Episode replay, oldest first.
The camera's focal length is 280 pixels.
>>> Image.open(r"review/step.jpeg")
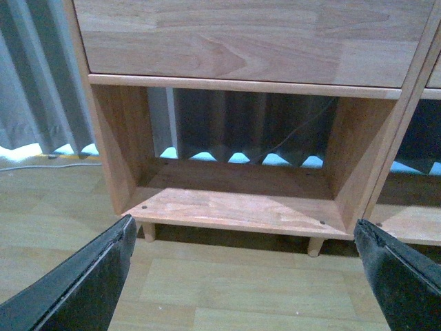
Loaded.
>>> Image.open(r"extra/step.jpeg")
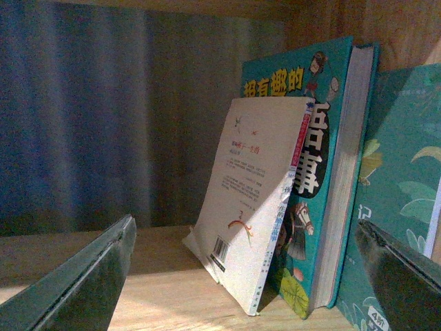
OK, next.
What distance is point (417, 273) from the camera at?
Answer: roughly 2.9 inches
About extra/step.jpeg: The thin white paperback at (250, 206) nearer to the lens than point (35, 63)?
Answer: yep
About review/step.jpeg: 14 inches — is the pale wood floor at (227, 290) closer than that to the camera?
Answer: nope
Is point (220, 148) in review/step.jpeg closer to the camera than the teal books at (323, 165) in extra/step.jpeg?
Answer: nope
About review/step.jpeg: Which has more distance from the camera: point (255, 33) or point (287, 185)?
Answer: point (287, 185)
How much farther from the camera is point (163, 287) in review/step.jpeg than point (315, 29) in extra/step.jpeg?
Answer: 14.6 inches
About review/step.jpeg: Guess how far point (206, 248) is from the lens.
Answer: roughly 31.1 inches
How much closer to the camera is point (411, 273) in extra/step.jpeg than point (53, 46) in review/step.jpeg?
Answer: 31.8 inches
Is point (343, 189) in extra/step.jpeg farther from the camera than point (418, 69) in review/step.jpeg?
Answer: nope
